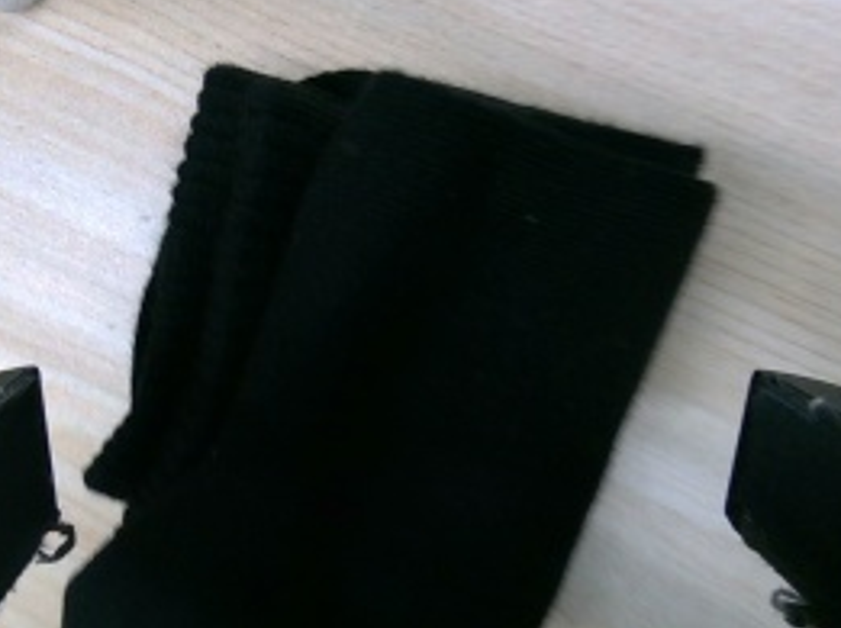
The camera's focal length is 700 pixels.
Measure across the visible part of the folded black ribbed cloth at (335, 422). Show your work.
True size ~ 8.8 cm
Endpoints: (133, 361), (592, 500)
Apparent size = sqrt((592 - 133)**2 + (500 - 361)**2) = 480 px
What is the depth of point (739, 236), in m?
0.11
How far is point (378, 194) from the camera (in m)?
0.10
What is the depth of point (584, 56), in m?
0.11
